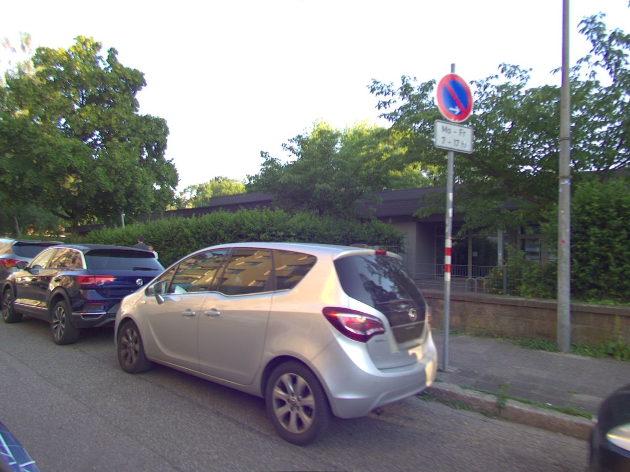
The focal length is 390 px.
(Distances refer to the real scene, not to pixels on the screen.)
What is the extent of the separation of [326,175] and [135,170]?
35.4ft

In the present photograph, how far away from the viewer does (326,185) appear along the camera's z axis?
12459 millimetres

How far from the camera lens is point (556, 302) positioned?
20.9 ft

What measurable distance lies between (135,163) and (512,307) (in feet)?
60.3

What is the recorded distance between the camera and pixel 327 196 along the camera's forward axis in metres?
13.4

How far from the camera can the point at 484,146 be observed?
10.3 m

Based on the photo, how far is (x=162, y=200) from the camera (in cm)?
2295

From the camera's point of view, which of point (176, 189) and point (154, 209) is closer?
point (154, 209)

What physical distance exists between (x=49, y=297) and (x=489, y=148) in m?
10.7

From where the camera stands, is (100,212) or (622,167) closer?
(622,167)

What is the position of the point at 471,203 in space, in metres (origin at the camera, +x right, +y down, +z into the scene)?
(4.54, -0.93, 11.50)

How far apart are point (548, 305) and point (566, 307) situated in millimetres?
342

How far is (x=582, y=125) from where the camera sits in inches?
309

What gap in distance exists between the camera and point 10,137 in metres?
18.2

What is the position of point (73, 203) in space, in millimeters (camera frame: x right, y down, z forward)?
(-13708, -1812, 22038)

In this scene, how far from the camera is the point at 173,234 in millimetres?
13809

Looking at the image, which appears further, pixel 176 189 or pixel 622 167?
pixel 176 189

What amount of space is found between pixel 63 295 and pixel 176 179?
72.1ft

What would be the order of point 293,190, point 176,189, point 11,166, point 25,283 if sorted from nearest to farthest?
point 25,283 < point 293,190 < point 11,166 < point 176,189

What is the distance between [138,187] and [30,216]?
1779cm

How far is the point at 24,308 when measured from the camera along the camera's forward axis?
660 cm

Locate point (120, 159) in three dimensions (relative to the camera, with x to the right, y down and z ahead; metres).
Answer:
(-9.18, -3.52, 18.36)

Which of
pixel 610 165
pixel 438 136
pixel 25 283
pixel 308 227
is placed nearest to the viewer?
pixel 438 136
